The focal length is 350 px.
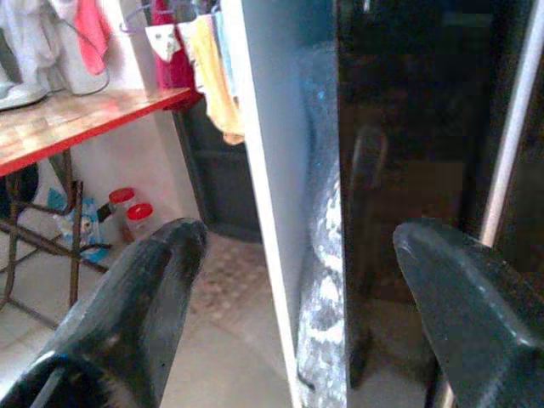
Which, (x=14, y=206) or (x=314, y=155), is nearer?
(x=314, y=155)

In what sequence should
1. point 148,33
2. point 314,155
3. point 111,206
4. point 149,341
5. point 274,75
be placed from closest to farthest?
point 149,341, point 274,75, point 314,155, point 148,33, point 111,206

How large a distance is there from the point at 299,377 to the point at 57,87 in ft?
3.289

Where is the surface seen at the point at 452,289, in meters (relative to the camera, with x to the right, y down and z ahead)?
(0.039, 0.020, 0.073)

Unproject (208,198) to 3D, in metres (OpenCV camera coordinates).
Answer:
(-0.192, 0.003, 1.056)

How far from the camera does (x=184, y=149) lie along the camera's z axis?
98.5cm

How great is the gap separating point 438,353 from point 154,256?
6.9 centimetres

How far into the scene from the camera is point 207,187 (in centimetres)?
103.2

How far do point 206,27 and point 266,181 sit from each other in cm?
38.8

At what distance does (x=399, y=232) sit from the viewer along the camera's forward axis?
9.9 centimetres

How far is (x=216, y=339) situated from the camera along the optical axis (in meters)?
0.818

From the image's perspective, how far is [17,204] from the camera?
898mm

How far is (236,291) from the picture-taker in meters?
0.912

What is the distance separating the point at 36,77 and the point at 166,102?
505mm

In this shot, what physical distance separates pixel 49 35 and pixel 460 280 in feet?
3.723

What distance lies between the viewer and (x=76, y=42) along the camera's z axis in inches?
35.08

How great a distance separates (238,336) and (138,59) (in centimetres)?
72.4

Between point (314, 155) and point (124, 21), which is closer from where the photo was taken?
point (314, 155)

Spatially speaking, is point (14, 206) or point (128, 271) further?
point (14, 206)

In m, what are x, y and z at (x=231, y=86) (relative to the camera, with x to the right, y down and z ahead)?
(-0.070, -0.198, 0.612)

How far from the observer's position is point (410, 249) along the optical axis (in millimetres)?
92

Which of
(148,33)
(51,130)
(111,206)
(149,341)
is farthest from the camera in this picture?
(111,206)

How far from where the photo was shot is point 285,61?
0.325 metres
